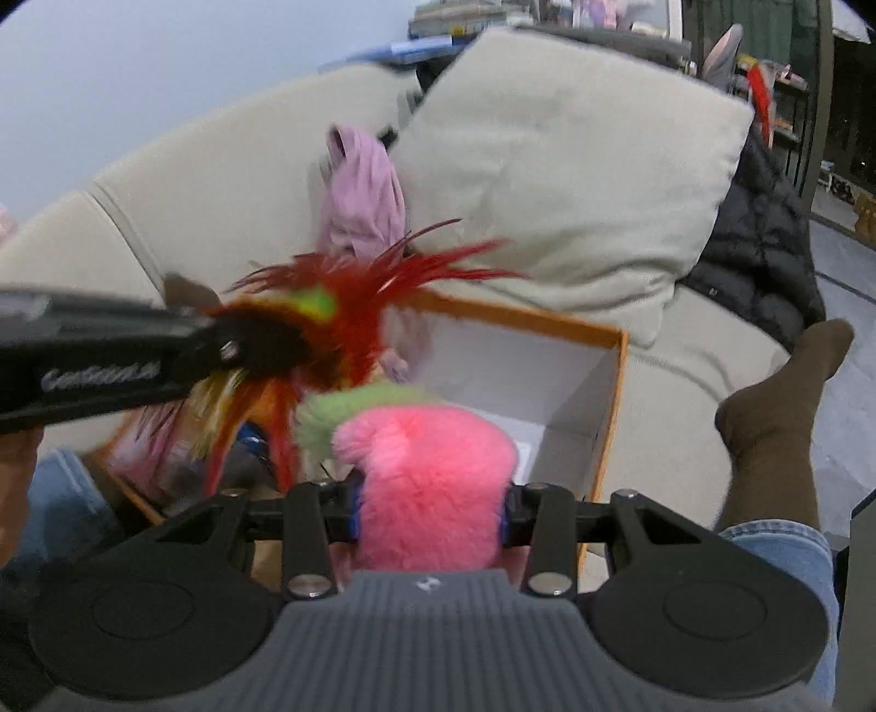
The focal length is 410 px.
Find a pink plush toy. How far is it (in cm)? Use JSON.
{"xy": [432, 482], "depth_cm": 10.2}
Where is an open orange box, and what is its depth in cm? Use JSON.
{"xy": [615, 395], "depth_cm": 20.4}
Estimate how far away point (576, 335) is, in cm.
23.8
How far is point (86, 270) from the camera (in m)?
0.310
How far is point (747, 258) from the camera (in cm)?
38.0
